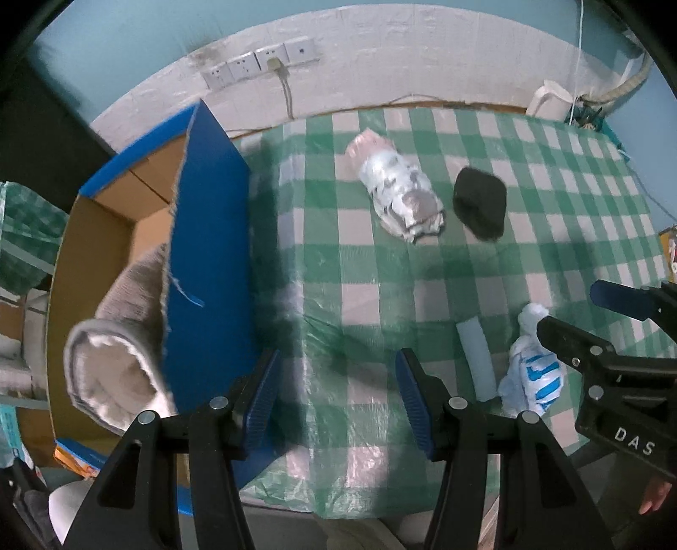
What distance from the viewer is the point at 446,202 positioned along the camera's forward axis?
23.0 cm

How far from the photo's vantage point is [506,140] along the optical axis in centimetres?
23.4

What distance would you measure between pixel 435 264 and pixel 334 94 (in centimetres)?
75.3

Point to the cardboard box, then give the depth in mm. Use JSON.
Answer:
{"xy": [203, 237], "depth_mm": 153}

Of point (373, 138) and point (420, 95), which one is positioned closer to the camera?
point (373, 138)

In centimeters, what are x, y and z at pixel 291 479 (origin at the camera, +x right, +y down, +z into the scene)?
(-3.7, 15.9, 16.7)

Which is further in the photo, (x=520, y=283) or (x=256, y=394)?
(x=520, y=283)

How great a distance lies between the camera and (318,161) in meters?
0.242

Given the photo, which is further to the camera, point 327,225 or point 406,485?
point 327,225

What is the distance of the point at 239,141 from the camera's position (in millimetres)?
278

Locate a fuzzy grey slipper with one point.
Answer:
(114, 364)

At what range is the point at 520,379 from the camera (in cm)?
14.6

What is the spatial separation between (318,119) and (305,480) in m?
0.360

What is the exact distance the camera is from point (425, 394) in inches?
3.19

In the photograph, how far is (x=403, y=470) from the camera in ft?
0.517

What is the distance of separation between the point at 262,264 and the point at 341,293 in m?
0.079

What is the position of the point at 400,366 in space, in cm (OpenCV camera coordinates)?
(2.8, 3.5, 10.7)

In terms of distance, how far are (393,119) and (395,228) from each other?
15.0 centimetres

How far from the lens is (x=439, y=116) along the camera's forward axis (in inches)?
9.53
